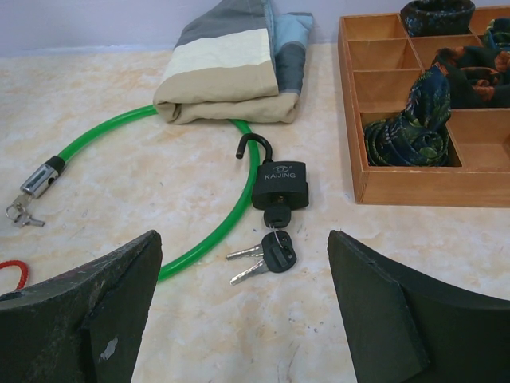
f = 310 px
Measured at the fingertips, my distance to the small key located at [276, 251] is 13.7cm.
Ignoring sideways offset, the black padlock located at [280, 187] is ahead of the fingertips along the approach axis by 12.1cm.
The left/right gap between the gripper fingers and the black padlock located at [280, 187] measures 2.9cm to the right.
